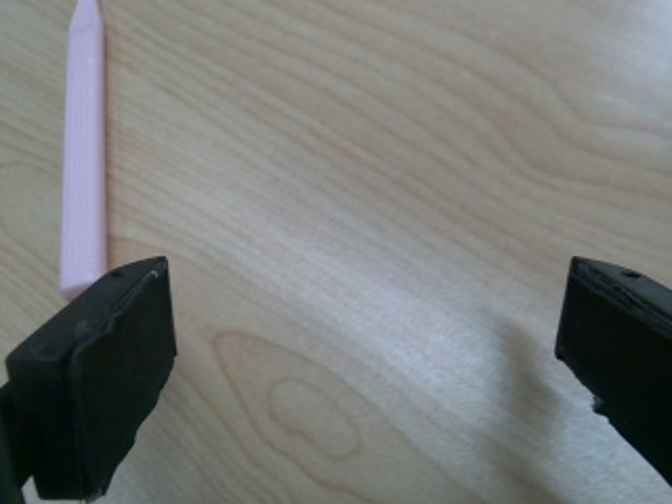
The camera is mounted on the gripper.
### What's the camera depth reading for the spot at (196, 76) (millimeters)?
161

### From where this photo was taken, how far away is the spot at (72, 223) (millimeters)?
130

### Estimate the camera's range to the spot at (7, 213). Use millimeters.
140

### camera to the spot at (402, 141) distance pls
Use millimeters.
145

### Guess how far the spot at (408, 332) is from the lens. Use millimeters.
119

